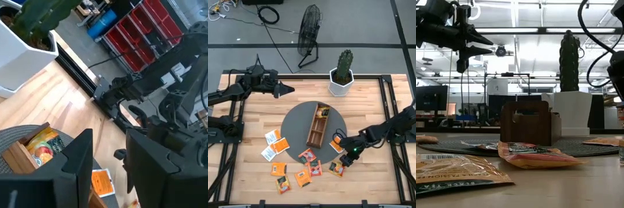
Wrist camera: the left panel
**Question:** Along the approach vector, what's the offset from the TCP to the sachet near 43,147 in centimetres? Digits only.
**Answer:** 17.9

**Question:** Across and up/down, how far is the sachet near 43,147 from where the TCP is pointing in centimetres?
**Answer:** 9.7 to the left, then 12.0 down

